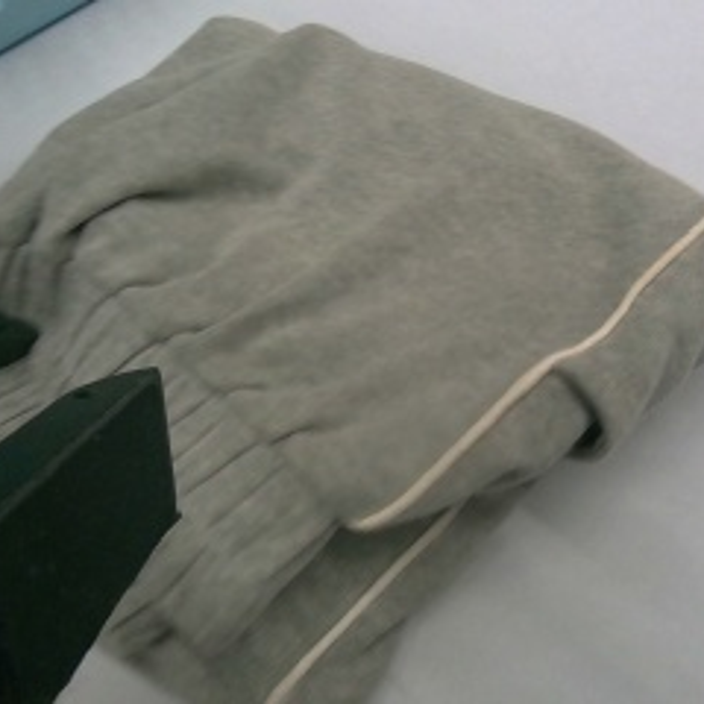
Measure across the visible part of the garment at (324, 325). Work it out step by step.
Physical size ~ 18.1 cm
Endpoints: (109, 96), (504, 515)
Apparent size = sqrt((504 - 109)**2 + (515 - 96)**2) = 576 px
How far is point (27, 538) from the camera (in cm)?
6.1
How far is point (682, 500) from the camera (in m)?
0.179
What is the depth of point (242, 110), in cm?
21.5
